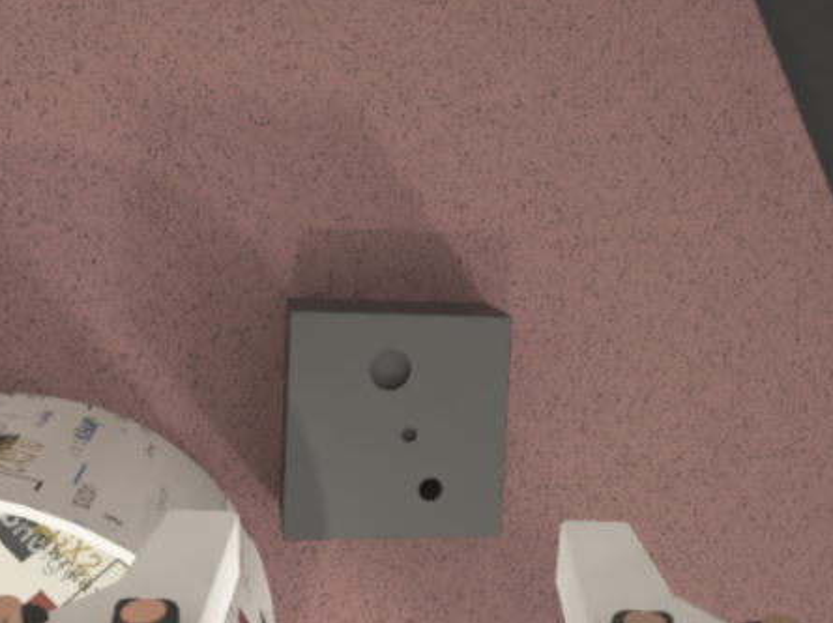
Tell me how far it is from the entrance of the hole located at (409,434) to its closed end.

0.5 cm.

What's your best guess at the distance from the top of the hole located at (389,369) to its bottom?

0.7 cm.

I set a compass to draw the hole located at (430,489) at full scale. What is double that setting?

0.9 cm.

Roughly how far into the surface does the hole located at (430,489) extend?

1.6 cm.

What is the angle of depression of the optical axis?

78°.

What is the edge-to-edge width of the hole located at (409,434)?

0.6 cm.

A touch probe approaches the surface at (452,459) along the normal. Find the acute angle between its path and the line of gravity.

0°.

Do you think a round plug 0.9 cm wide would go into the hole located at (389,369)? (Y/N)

Y.

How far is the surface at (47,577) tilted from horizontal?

0°.

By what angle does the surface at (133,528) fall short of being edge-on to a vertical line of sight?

1°.

